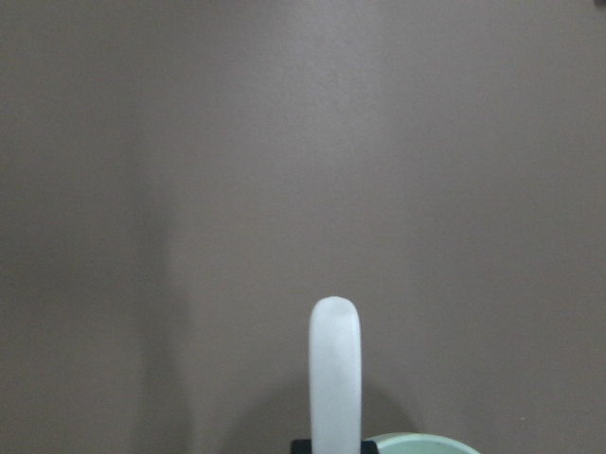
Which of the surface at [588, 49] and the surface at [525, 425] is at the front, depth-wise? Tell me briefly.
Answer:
Pretty sure it's the surface at [525, 425].
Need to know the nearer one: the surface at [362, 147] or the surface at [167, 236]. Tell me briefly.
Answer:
Pretty sure it's the surface at [167, 236].
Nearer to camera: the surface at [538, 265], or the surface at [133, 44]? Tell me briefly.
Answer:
Looks like the surface at [133, 44].
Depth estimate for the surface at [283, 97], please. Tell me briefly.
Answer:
It's about 29.2 cm away.
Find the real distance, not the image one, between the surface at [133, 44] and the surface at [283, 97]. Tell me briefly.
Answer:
The distance is about 9.8 cm.
